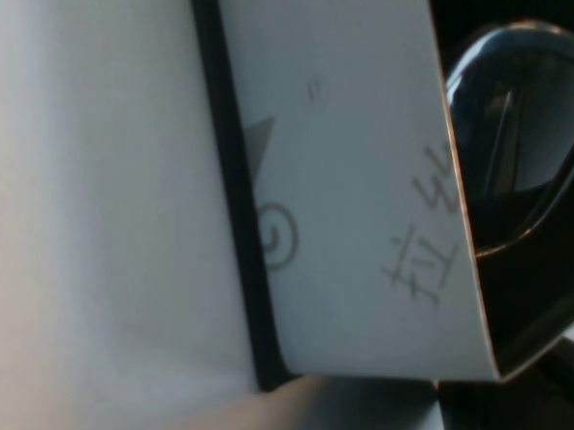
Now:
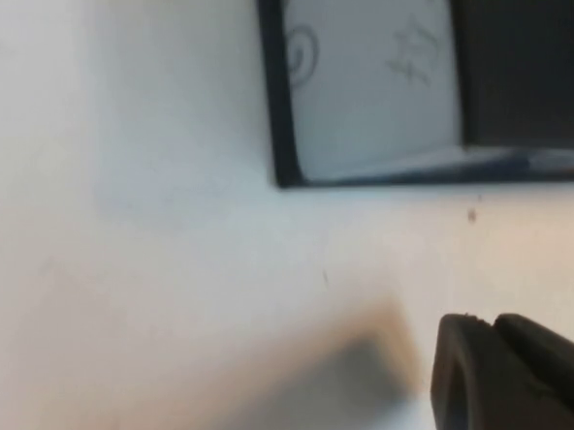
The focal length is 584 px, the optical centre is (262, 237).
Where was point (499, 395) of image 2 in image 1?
on the gripper
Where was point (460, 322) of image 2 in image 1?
on the gripper
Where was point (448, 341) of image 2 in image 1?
on the gripper
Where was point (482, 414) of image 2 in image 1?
on the gripper
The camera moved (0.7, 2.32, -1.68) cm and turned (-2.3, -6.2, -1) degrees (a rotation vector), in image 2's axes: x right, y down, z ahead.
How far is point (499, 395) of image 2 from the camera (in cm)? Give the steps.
Same point in image 1: it moves with the camera, so can't triangulate
Estimated depth: about 7.9 cm
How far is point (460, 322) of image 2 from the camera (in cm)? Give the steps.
Same point in image 1: it moves with the camera, so can't triangulate
Estimated depth: about 10.8 cm
